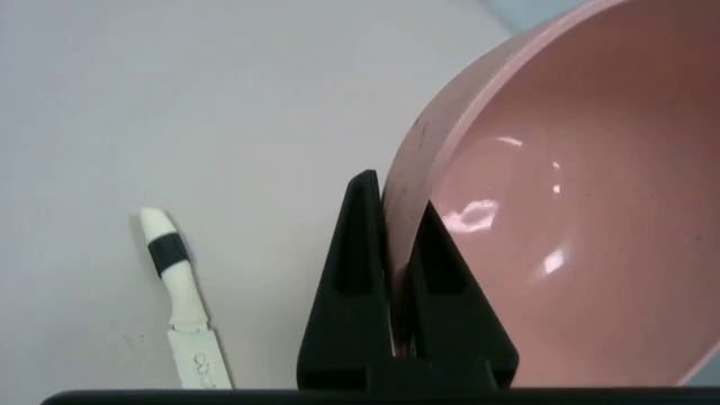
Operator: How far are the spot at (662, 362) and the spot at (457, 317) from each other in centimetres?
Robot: Somewhere around 12.1 cm.
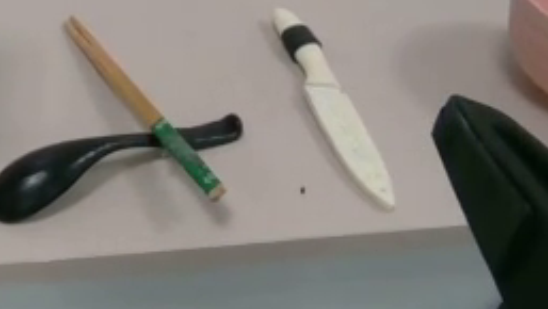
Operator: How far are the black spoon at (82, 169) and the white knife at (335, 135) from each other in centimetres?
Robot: Somewhere around 16.0 cm.
